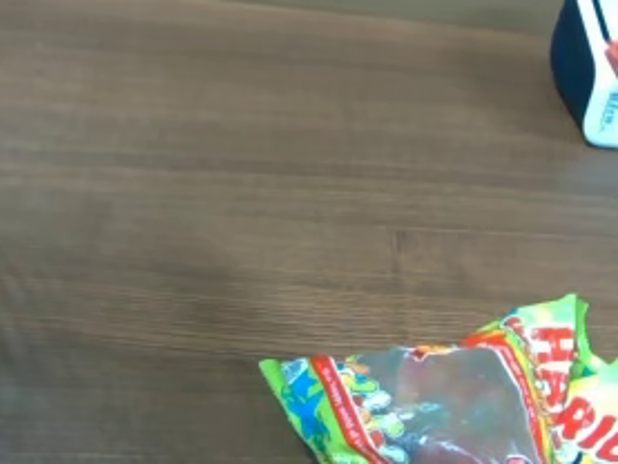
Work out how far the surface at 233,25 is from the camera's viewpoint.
About 581 mm

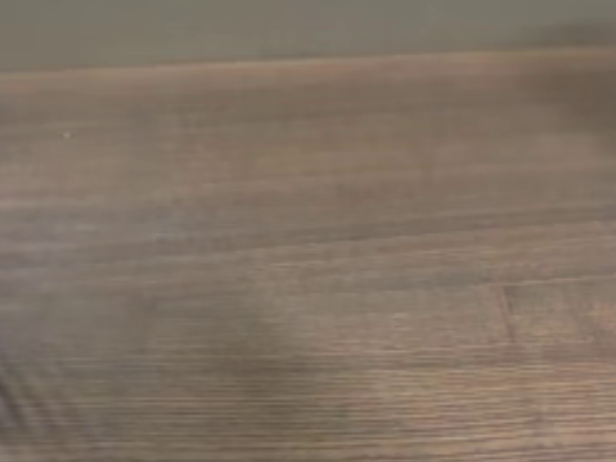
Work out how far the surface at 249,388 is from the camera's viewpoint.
About 341 mm

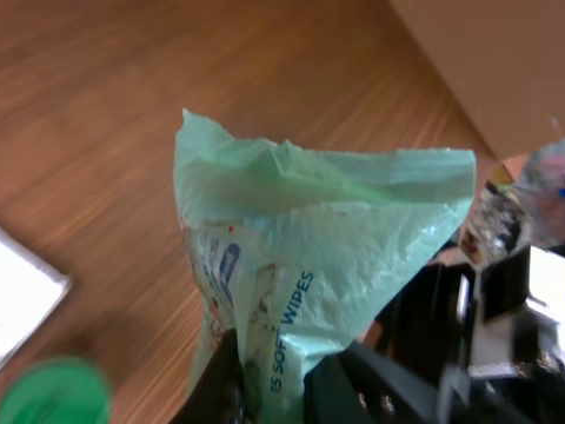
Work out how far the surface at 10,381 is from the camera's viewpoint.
About 296 mm

